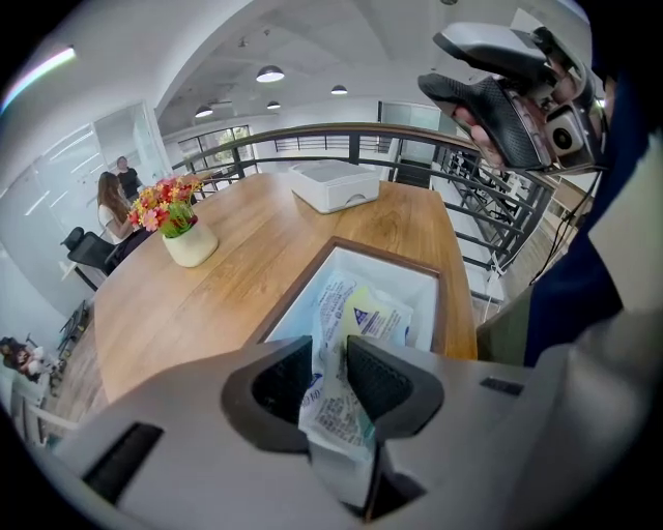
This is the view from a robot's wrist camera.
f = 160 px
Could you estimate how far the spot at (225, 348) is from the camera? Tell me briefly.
About 172 millimetres.
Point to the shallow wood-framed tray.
(385, 253)
